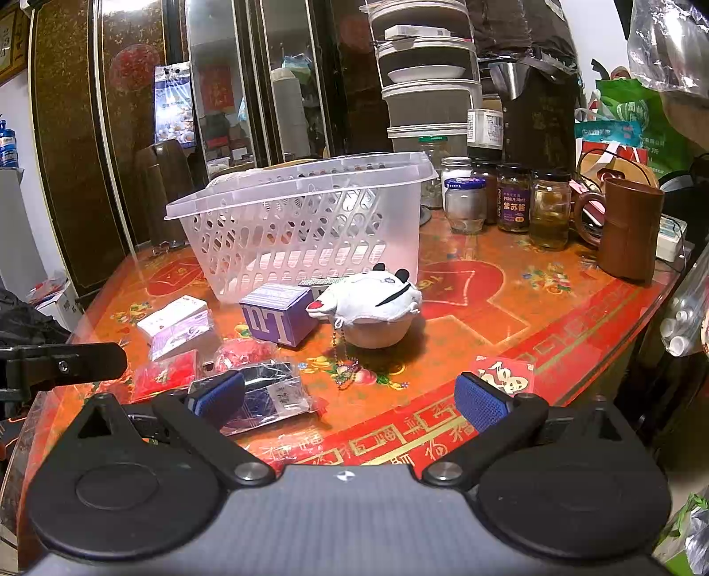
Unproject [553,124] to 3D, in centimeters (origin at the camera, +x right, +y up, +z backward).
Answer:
(35.4, 30.4, -44.4)

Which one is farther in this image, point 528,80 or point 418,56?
point 418,56

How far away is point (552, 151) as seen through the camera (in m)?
0.46

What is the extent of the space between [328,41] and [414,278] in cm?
133.4

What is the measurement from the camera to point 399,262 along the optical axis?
306 mm

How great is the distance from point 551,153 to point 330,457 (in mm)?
581

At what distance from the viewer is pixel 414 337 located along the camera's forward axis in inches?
10.68

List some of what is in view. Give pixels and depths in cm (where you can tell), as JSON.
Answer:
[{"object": "brown mug", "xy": [630, 231], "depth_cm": 26.7}, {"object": "clear plastic basket", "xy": [305, 231]}, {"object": "white plush toy", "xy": [370, 305], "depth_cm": 22.2}, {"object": "red envelope", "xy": [505, 373], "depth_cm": 21.6}, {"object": "purple box", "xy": [276, 318], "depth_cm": 26.7}, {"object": "dark wrapped packet", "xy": [270, 396], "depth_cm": 19.1}]

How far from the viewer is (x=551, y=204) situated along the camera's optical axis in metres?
0.36

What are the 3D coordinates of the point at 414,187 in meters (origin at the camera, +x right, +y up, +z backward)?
(0.053, 0.094, -0.270)

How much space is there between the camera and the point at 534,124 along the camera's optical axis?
0.44m

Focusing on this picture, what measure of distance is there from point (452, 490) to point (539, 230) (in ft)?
1.41

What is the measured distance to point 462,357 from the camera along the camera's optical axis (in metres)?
0.24

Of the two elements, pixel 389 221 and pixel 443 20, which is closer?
pixel 389 221

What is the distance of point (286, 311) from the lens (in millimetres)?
258

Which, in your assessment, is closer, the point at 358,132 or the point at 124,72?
the point at 124,72

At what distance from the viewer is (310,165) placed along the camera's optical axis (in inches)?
17.04

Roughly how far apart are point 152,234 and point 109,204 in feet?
1.78
